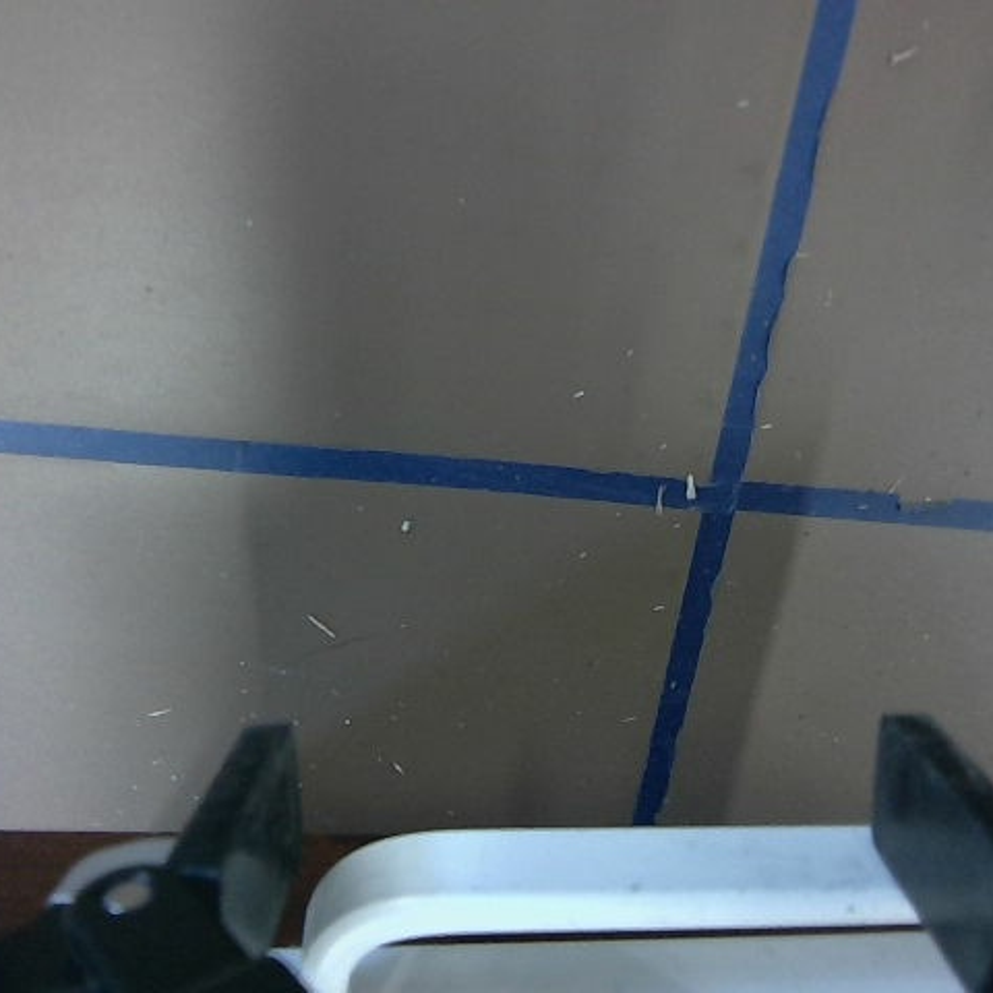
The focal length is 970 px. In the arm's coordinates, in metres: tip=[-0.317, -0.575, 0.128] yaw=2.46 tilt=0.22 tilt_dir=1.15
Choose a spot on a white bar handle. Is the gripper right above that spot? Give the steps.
White bar handle: pixel (708, 851)
Going straight down, the gripper lands at: (540, 444)
Gap right in the picture ≈ 0.027 m
Gap up in the picture ≈ -0.046 m
Picture right, in the arm's axes = (cos(yaw), sin(yaw)) = (cos(2.46), sin(2.46)) = (-0.777, 0.630)
Picture up, in the arm's axes = (-sin(yaw), cos(yaw)) = (-0.630, -0.777)
Move = gap right × picture right + gap up × picture up = 0.027 × (-0.777, 0.630) + (-0.046) × (-0.630, -0.777) = (0.008, 0.053) m
Goal = tip + move = (-0.317, -0.575) + (0.008, 0.053) = (-0.309, -0.522) m
Distance to move = √(0.008² + 0.053²) = 0.054 m
Lined up (within 0.02 m)? 0.054 ≥ 0.02, so no
